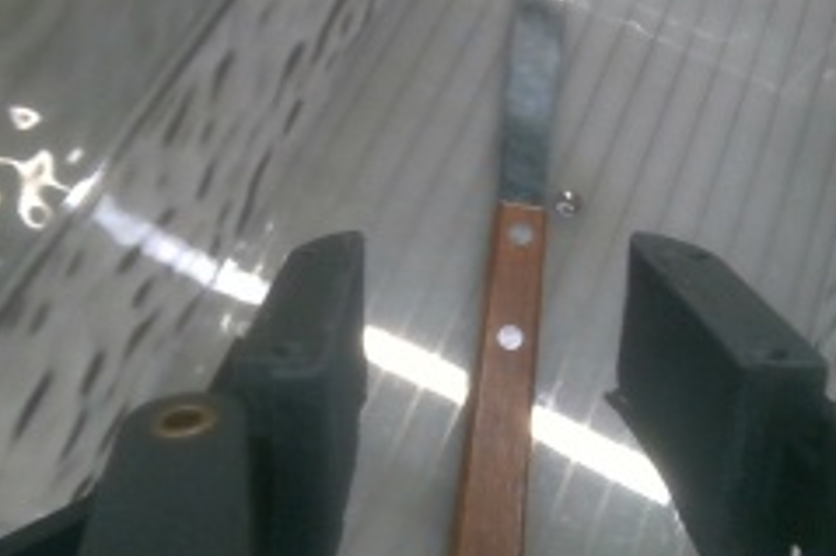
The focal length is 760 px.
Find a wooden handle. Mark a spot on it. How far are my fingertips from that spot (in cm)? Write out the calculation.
Where the fingertips would meet: at (485, 286), depth ≈ 11.2 cm
Wooden handle: at (484, 550), depth ≈ 17.0 cm
Ahead = object depth - fingertip depth = 17.0 - 11.2 = 5.8 cm
Right of the fingertips ≈ 0.4 cm
Down from the fingertips ≈ 6.3 cm
Straight-line distance = √(ahead² + right² + down²) = √(5.8² + 0.4² + 6.3²) = 8.6 cm
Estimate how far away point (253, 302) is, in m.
0.193
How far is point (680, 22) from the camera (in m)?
0.238
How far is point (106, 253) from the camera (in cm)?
13.4
